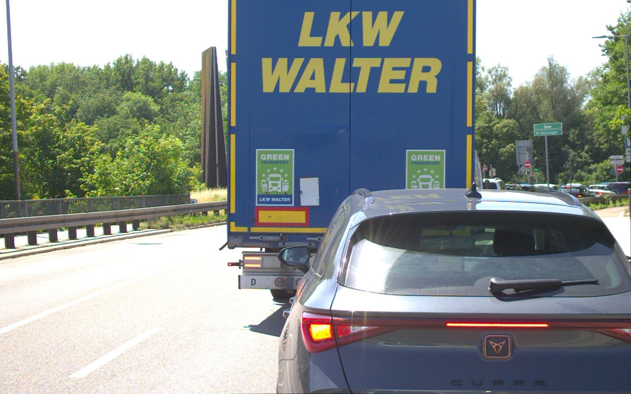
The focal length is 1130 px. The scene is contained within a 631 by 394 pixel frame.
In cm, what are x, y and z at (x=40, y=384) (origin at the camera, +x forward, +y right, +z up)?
(831, -201, -140)

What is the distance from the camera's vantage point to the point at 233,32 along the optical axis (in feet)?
38.1

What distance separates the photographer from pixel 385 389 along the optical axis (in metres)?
4.20

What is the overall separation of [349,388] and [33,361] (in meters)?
5.83

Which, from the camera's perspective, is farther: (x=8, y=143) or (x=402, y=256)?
(x=8, y=143)

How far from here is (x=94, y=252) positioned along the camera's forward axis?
24510mm

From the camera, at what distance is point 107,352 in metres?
10.0

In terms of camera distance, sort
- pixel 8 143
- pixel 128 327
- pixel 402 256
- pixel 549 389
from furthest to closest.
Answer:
pixel 8 143
pixel 128 327
pixel 402 256
pixel 549 389

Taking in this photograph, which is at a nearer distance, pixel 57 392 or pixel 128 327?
pixel 57 392

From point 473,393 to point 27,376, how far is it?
5518 mm

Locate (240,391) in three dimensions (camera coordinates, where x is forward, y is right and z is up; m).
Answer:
(8.14, -0.53, -1.43)

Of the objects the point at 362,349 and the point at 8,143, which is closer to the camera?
the point at 362,349

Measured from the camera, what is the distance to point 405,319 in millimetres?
4350

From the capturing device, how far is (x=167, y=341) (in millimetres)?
10632

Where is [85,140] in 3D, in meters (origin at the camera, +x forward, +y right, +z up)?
(47.15, -9.54, 2.21)

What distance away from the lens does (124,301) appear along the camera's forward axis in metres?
14.4

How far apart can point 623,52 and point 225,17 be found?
51.3 m

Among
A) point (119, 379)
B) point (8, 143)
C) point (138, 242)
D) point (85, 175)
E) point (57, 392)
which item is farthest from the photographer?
point (85, 175)

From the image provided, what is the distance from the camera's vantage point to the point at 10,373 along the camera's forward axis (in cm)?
882

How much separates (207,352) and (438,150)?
126 inches

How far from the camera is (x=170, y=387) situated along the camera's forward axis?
8.23 m

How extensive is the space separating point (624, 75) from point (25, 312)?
169ft

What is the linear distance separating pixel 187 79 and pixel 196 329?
2.55m
